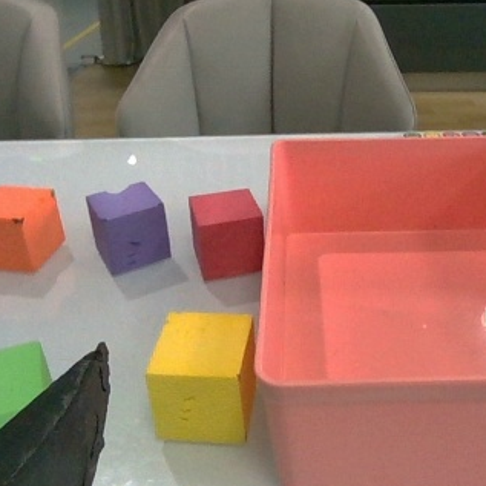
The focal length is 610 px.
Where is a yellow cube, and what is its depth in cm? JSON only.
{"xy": [200, 371], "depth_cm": 37.8}
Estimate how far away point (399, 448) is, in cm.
34.4
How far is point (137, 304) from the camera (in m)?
0.55
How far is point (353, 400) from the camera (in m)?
0.32
